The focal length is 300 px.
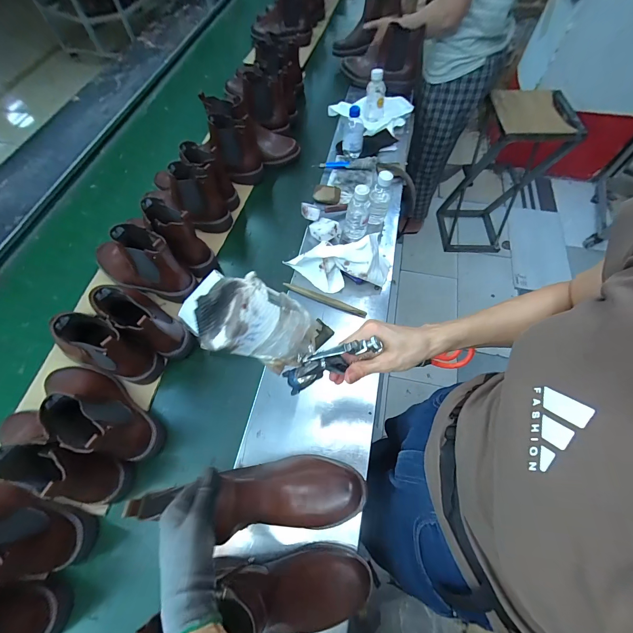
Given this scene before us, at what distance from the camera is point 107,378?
600mm

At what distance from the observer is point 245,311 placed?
0.291 meters

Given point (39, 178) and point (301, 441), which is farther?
point (39, 178)

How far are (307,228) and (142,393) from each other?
0.532m

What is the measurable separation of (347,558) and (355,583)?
0.030 meters

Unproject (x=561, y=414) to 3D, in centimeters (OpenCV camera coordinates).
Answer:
(17.1, 6.9, 21.0)

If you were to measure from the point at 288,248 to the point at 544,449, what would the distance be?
28.12 inches

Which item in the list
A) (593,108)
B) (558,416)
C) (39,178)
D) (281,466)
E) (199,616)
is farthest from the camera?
(593,108)

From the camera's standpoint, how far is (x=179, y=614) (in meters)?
0.259

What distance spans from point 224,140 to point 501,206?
71.19 inches

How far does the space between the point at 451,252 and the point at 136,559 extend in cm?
185.9

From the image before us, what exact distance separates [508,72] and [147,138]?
2.242 m

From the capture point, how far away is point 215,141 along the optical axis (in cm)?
82.1

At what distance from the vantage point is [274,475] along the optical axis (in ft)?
1.406

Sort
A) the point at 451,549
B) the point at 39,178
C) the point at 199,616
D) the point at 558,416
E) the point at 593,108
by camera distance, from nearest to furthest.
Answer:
the point at 558,416, the point at 199,616, the point at 451,549, the point at 39,178, the point at 593,108

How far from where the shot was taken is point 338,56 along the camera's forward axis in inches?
45.72

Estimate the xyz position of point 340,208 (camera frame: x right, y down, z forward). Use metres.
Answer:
(0.063, -0.279, 0.781)

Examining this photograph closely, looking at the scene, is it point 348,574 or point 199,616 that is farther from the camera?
point 348,574

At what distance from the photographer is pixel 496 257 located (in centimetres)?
176.5

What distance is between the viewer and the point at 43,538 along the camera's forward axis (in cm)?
46.2

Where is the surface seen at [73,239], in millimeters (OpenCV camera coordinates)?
(-677, -215, 839)

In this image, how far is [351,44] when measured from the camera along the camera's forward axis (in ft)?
3.715
